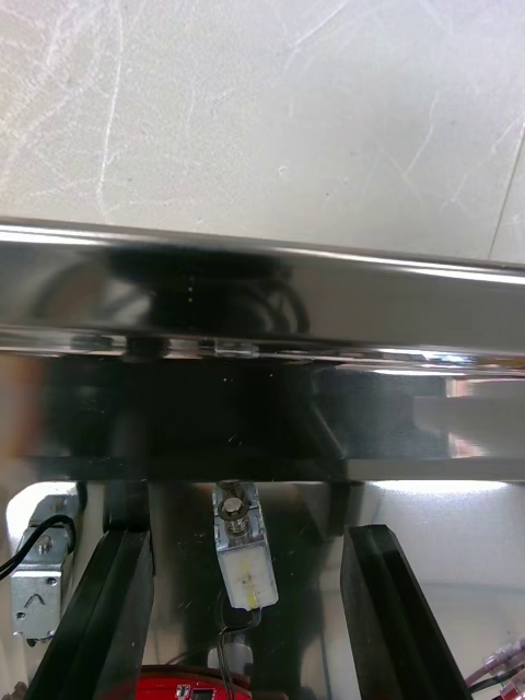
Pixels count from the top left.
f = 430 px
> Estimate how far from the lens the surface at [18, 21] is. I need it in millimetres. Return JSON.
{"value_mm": 63}
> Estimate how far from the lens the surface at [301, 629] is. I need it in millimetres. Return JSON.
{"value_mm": 122}
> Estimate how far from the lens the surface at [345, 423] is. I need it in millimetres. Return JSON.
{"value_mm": 96}
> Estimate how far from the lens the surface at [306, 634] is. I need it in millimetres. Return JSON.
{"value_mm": 123}
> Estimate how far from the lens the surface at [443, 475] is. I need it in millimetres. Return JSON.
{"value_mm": 107}
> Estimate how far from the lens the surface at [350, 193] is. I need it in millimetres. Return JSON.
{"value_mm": 79}
